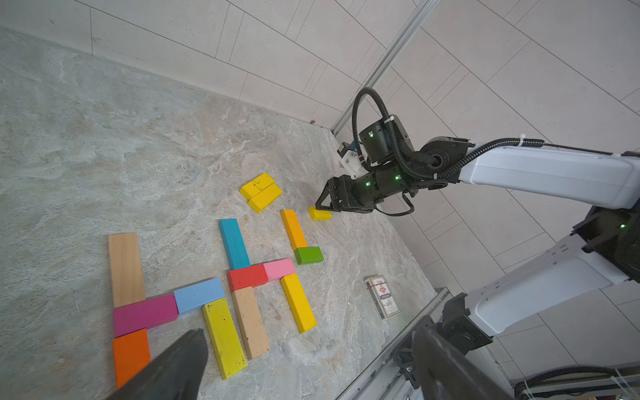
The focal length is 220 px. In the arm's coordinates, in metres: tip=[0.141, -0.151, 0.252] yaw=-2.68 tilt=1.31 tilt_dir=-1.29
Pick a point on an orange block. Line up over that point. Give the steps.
Orange block: at (130, 354)
Spot straight below the gripper: below the image
Error right in the image ≈ -0.069 m
Error up in the image ≈ 0.034 m
Image right, in the arm's axes = (cos(yaw), sin(yaw)) = (cos(-2.68), sin(-2.68)) = (-0.895, -0.445)
Image up, in the arm's axes = (-sin(yaw), cos(yaw)) = (0.445, -0.895)
Move = error right · image right + error up · image up = -0.069 · (-0.895, -0.445) + 0.034 · (0.445, -0.895) = (0.077, 0.000) m
Goal = tip + move = (0.141, -0.151) + (0.077, 0.000) = (0.218, -0.151) m
Length of the move = √(0.077² + 0.000²) = 0.077 m
Lined up before the move (within 0.02 m)? 0.077 ≥ 0.02, so no
